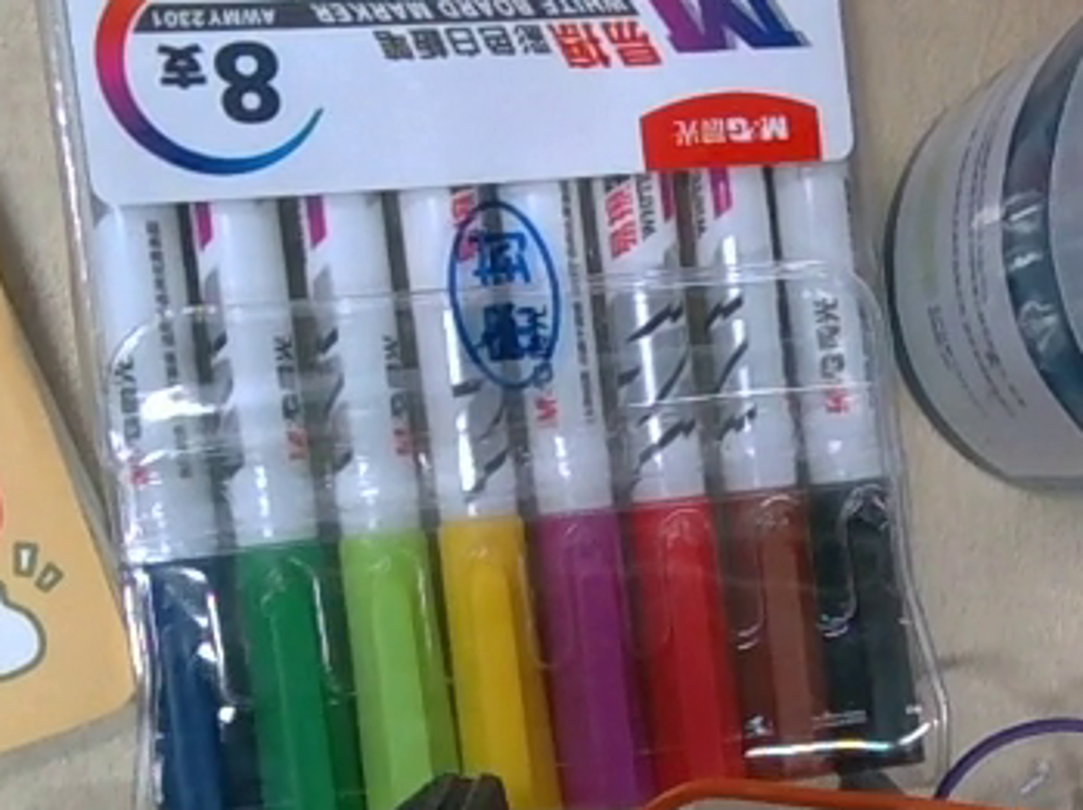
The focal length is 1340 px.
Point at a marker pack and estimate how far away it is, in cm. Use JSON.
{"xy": [482, 315], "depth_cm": 16.5}
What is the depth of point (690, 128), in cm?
16.8
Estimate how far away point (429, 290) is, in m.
0.164
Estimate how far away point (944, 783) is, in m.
0.185
